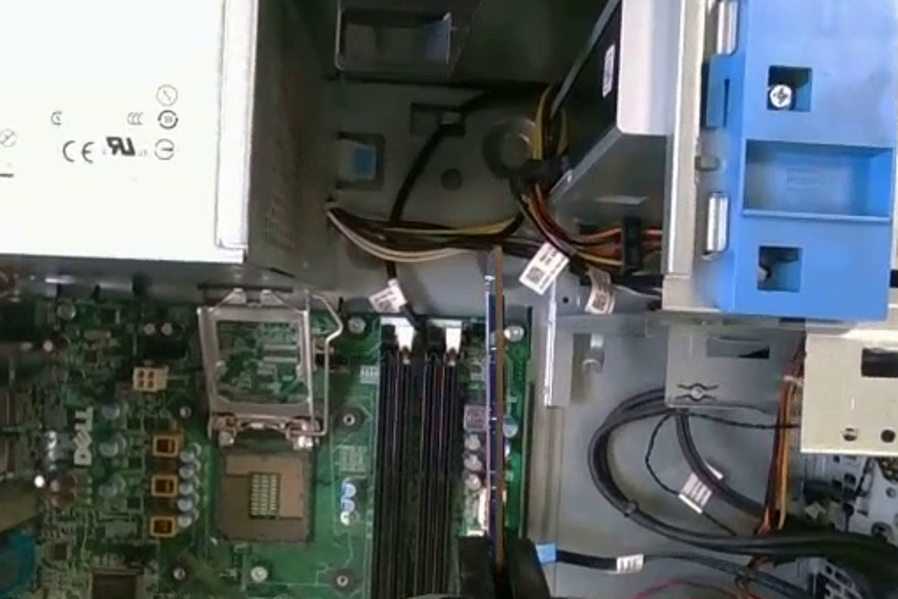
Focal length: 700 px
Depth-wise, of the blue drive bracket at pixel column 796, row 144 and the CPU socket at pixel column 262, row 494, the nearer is the blue drive bracket.
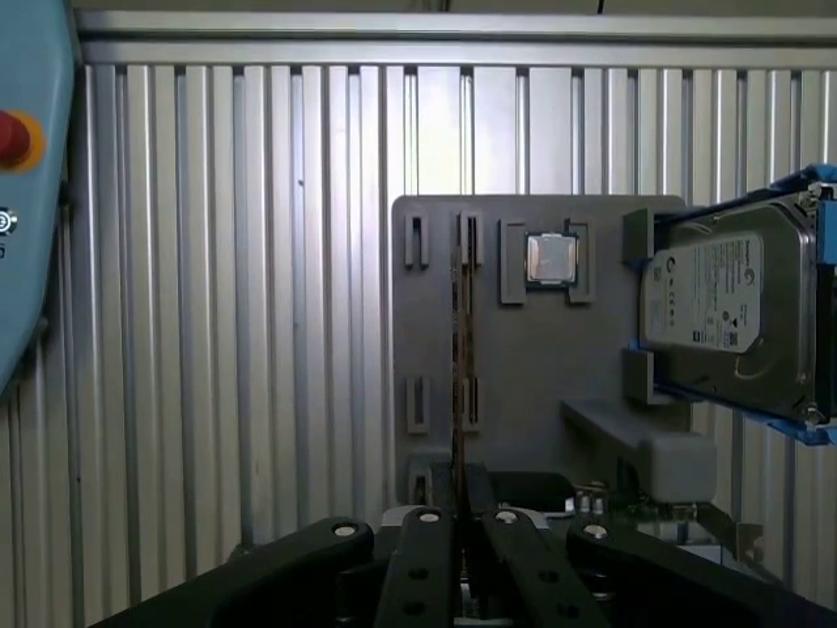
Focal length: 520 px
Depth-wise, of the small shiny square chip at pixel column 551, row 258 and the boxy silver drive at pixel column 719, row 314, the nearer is the boxy silver drive.
